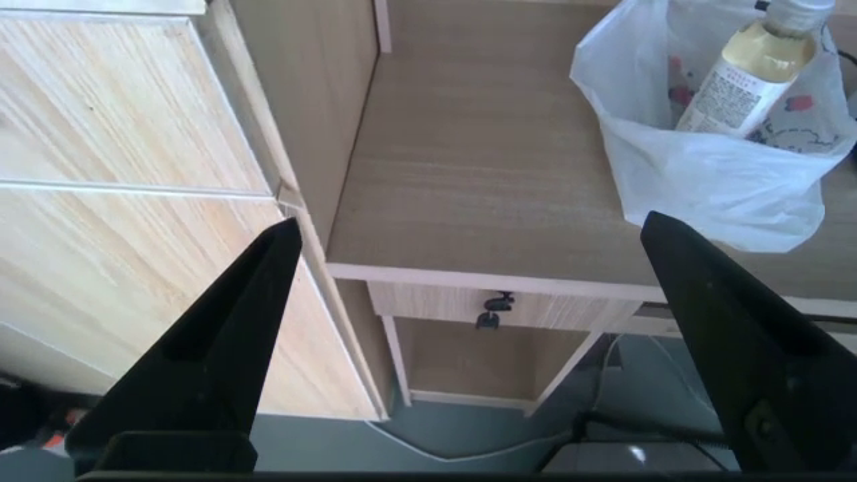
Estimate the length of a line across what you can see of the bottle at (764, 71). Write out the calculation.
Real span: about 6.1 cm
Endpoints: (727, 43), (788, 89)
Span in pixels = sqrt((788 - 727)^2 + (89 - 43)^2) = 76 px
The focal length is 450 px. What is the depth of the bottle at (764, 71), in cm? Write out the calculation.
Depth = focal length * real span / span in pixels = 450 * 6.1 / 76 = 36.1 cm
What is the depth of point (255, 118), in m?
0.265
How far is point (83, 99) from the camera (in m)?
0.246
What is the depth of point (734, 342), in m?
0.090
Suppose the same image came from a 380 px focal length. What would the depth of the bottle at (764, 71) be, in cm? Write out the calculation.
Depth = focal length * real span / span in pixels = 380 * 6.1 / 76 = 30.5 cm
